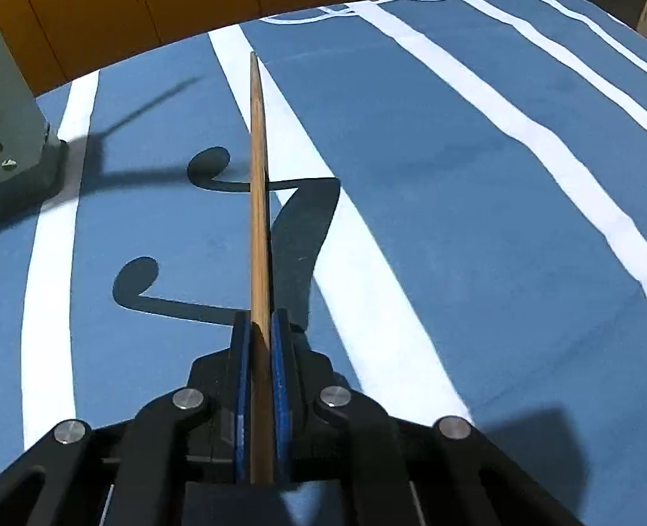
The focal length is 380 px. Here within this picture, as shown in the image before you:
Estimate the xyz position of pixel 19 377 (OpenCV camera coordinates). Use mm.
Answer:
(-125, 54, 120)

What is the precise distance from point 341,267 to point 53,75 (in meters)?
1.434

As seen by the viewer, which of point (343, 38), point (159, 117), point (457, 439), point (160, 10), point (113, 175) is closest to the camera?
point (457, 439)

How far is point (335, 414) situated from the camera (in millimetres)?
79

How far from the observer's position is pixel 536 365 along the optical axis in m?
0.119

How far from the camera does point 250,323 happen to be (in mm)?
120

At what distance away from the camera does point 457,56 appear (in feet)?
0.782

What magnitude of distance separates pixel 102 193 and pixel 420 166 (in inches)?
6.47

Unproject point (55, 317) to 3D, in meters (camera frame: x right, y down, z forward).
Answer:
(-0.115, 0.027, 0.137)

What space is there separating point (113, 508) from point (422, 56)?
284 mm

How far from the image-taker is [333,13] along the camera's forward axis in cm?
28.8

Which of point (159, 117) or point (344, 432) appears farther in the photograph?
point (159, 117)

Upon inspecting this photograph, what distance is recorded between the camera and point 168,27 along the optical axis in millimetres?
1057

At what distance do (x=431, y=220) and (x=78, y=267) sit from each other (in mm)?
159

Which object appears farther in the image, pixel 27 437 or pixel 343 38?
pixel 343 38

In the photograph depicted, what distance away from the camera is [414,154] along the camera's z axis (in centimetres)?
18.0

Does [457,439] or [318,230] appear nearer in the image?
[457,439]

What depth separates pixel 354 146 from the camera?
18.5 centimetres

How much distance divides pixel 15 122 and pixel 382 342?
8.12 inches

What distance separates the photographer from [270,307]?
133mm

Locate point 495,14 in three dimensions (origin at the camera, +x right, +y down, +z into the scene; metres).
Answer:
(0.182, -0.234, 0.292)

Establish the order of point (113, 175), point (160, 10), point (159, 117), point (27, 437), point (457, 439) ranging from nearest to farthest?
point (457, 439) < point (27, 437) < point (113, 175) < point (159, 117) < point (160, 10)

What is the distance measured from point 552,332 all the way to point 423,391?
0.056 metres
